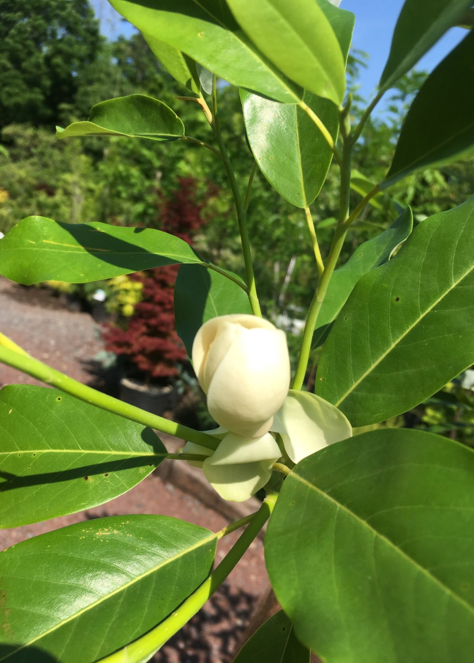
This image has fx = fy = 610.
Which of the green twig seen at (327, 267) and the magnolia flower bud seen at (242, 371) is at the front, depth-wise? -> the magnolia flower bud
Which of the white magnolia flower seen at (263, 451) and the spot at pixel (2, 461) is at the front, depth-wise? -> the white magnolia flower seen at (263, 451)
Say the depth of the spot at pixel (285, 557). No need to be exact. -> roughly 22 centimetres
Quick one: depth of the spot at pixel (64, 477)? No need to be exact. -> roughly 30 centimetres
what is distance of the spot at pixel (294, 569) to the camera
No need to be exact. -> roughly 22 centimetres
